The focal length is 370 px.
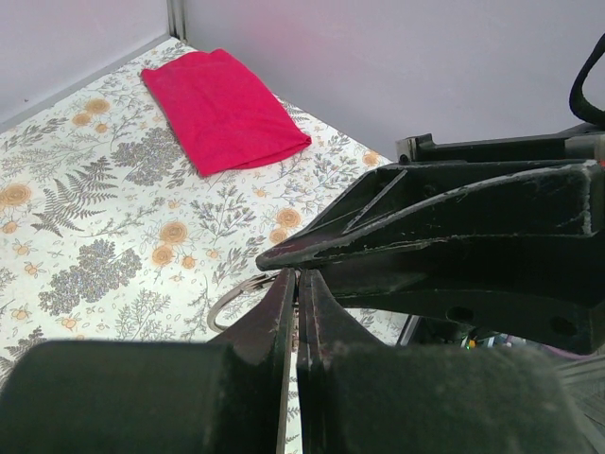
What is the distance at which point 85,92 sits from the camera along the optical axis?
666 millimetres

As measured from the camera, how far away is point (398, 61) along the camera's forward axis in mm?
643

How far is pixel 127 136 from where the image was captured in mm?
632

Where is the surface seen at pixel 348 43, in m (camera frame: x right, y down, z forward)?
(0.079, -0.342, 0.664)

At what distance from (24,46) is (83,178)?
0.768 feet

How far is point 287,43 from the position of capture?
0.72 m

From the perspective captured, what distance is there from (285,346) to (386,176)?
0.399ft

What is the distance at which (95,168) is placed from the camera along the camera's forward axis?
0.58m

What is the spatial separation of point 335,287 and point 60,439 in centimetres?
13.9

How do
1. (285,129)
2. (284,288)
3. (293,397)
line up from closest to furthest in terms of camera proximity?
1. (284,288)
2. (293,397)
3. (285,129)

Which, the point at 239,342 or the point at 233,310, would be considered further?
the point at 233,310

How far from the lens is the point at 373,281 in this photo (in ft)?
0.52

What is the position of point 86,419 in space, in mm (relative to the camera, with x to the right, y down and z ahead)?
(-18, 15, 29)

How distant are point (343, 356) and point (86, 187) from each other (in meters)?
0.64

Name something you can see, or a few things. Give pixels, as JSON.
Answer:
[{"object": "thin silver wire keyring", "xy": [227, 298]}]

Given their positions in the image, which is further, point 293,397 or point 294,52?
point 294,52

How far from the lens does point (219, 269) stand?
54.0cm

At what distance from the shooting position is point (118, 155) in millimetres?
608
